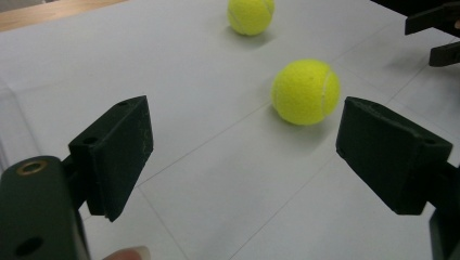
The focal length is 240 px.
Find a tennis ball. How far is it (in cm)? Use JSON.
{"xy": [305, 89], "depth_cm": 21.2}
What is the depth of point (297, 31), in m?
0.376
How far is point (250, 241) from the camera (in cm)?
18.1
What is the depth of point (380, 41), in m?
0.386
